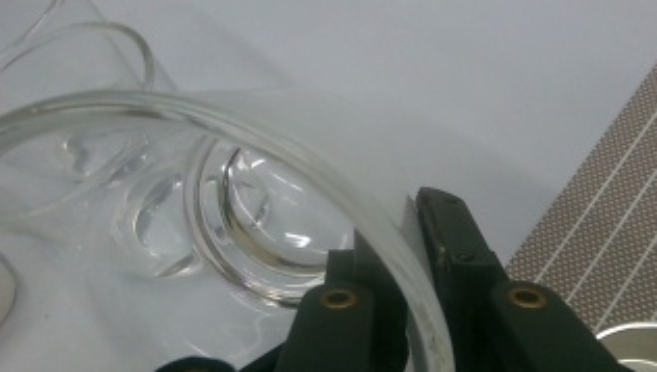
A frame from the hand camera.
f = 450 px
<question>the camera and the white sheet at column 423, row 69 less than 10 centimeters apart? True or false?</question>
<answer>false</answer>
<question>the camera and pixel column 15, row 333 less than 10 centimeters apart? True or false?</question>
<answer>false</answer>
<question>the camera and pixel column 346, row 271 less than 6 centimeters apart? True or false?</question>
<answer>false</answer>
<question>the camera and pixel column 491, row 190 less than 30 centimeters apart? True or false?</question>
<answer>true</answer>
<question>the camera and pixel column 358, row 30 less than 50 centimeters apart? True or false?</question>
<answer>true</answer>
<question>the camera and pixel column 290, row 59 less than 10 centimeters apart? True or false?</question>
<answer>false</answer>
